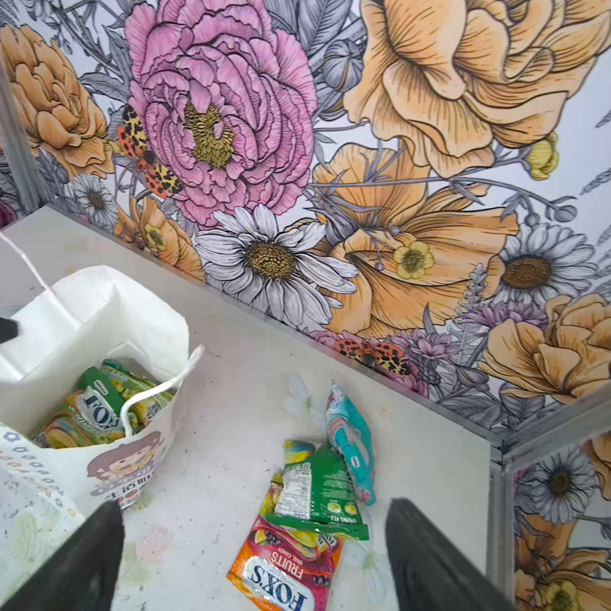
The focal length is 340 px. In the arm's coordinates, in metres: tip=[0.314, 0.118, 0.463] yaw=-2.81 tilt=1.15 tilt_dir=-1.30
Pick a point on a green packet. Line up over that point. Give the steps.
Green packet: at (317, 499)
Where the gripper would land: (200, 598)
Gap right in the image: about 0.148 m
Gap up in the image: about 0.099 m
Image right, in the arm's axes = (cos(yaw), sin(yaw)) = (cos(-2.81), sin(-2.81)) = (-0.946, -0.326)
Image up, in the arm's axes = (-sin(yaw), cos(yaw)) = (0.326, -0.946)
Move = gap right * image right + gap up * image up = 0.148 * (-0.946, -0.326) + 0.099 * (0.326, -0.946) = (-0.108, -0.142) m
Target = tip + move = (0.314, 0.118) + (-0.108, -0.142) = (0.206, -0.024) m
Distance to move = sqrt((-0.108)^2 + (-0.142)^2) = 0.178 m
Lined up before the move (within 0.02 m)? 0.178 >= 0.02, so no
